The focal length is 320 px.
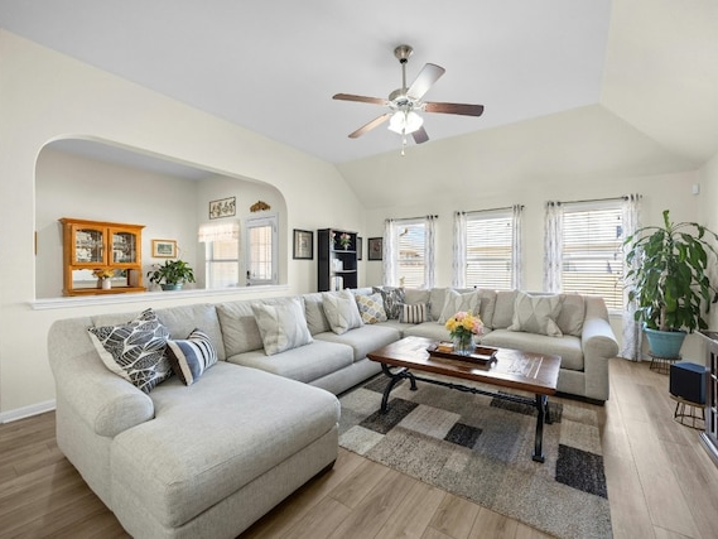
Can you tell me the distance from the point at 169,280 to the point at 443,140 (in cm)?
484

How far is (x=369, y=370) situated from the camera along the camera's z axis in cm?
334

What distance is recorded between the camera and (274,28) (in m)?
2.47

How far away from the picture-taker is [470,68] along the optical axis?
9.27 feet

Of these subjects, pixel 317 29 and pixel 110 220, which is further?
pixel 110 220

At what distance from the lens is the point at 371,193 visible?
613 centimetres

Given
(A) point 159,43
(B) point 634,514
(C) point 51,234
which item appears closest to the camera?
(B) point 634,514

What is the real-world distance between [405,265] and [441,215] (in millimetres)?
1165

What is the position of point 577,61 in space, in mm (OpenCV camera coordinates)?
(1847, -1755, 2637)

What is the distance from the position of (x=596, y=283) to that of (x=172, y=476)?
16.9ft

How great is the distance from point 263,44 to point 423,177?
331 centimetres

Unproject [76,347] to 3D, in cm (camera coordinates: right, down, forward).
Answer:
(-164, 46, 199)

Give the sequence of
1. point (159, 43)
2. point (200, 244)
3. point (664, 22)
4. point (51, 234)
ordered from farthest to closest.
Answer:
1. point (200, 244)
2. point (51, 234)
3. point (159, 43)
4. point (664, 22)

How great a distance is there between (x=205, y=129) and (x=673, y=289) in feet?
18.4

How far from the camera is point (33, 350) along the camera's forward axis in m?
2.89

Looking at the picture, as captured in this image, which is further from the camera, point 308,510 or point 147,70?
point 147,70

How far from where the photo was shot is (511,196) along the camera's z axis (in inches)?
196

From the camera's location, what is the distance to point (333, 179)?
586 centimetres

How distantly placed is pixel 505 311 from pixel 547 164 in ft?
7.14

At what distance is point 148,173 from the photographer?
6162mm

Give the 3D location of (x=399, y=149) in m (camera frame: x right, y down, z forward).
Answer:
(0.65, -1.87, 5.03)

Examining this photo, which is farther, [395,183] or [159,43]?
[395,183]

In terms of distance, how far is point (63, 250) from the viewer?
5.24 m
